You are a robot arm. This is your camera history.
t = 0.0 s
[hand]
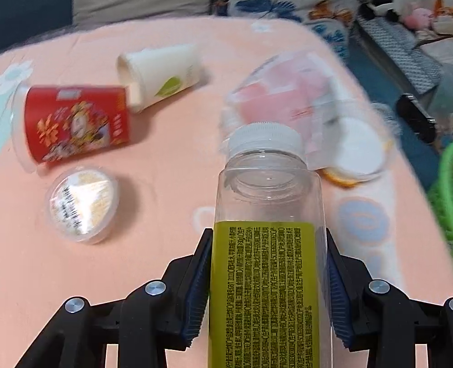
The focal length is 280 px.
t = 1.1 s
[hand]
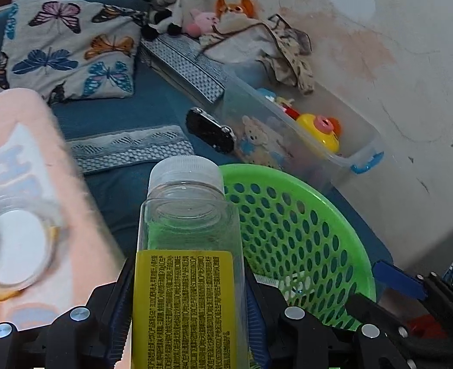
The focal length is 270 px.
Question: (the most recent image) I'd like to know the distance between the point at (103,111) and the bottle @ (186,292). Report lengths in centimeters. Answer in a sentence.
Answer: Going straight from the point at (103,111) to the bottle @ (186,292) covers 90.8 cm.

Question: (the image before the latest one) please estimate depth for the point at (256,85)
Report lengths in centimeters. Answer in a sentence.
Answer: Seen from the camera, the point at (256,85) lies at a depth of 25.0 cm.

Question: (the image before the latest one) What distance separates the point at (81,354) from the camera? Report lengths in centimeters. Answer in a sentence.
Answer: The z-distance from the camera to the point at (81,354) is 5.6 cm.

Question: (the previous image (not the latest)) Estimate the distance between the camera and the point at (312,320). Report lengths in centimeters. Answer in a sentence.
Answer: The depth at the point at (312,320) is 8.0 cm.

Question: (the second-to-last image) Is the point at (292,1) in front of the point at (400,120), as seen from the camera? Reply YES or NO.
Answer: NO

